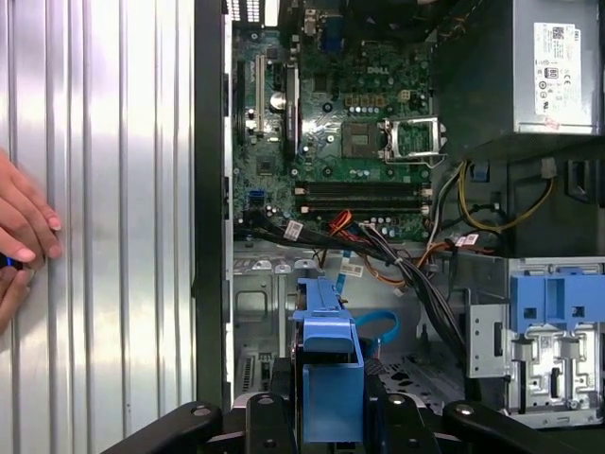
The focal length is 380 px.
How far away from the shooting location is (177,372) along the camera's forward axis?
0.439 meters

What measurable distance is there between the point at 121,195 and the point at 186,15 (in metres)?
0.226

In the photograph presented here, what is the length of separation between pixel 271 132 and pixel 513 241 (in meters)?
0.316

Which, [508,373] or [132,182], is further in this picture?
[132,182]

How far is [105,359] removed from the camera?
431mm

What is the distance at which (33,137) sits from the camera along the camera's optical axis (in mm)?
421

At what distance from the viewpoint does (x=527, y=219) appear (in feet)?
1.401

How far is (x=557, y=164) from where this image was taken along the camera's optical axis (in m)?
0.380

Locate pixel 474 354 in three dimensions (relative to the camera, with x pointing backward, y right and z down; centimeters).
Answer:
(-30.6, 14.3, 10.1)

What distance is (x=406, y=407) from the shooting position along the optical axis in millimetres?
106

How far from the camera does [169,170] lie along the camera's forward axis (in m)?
0.437

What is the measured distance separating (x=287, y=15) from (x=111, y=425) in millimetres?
503

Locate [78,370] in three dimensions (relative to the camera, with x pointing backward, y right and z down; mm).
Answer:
(-428, -255, 160)

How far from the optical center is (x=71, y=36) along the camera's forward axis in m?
0.424

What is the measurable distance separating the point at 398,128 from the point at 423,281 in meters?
0.187

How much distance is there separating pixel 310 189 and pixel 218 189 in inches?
6.75

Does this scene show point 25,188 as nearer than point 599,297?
No

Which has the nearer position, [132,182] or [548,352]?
[548,352]

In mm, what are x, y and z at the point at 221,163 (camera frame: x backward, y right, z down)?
(-271, -57, -49)

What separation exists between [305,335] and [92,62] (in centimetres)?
44.5

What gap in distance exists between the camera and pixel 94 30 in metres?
0.427
